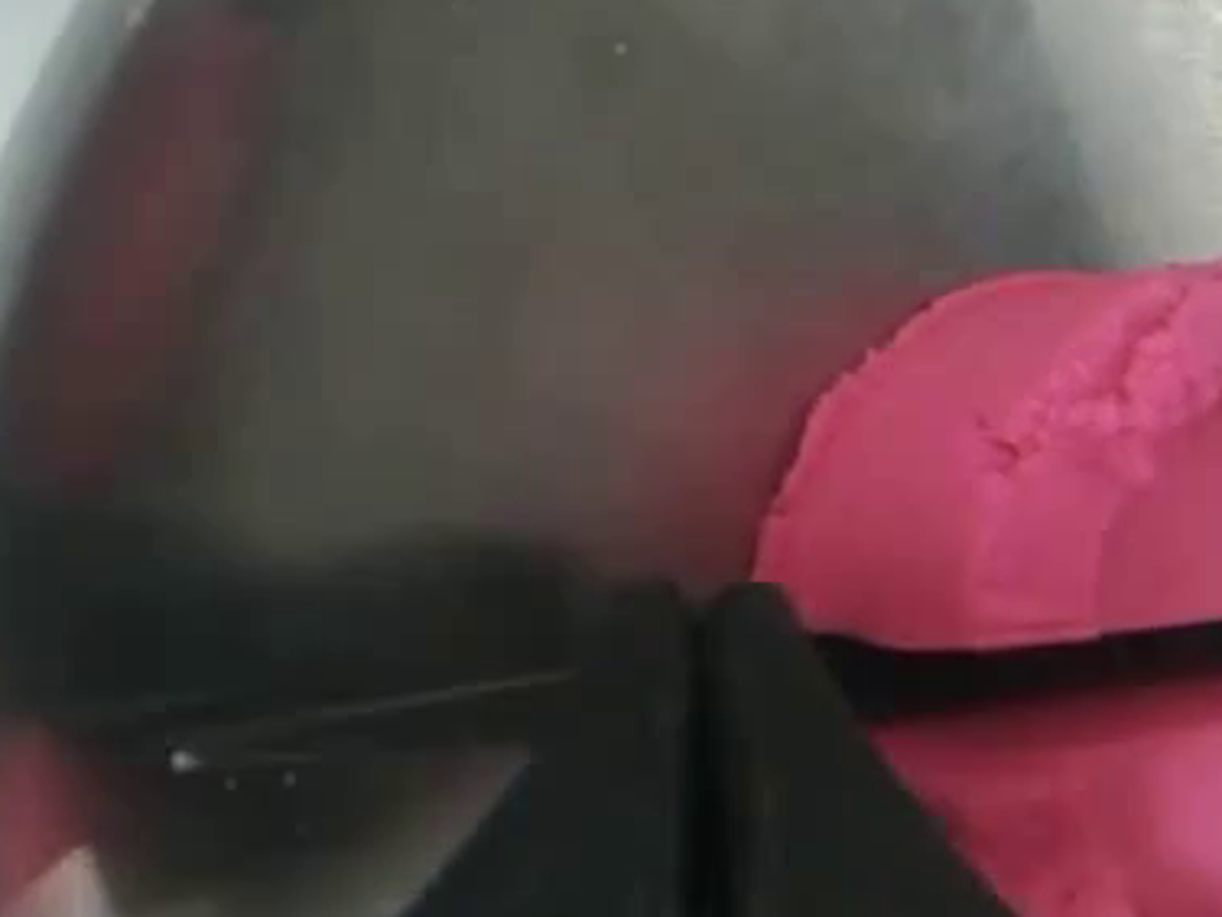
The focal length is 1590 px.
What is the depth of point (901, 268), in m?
0.156
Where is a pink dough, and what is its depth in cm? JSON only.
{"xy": [1080, 453], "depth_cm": 12.4}
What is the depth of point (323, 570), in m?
0.127
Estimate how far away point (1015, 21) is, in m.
0.164
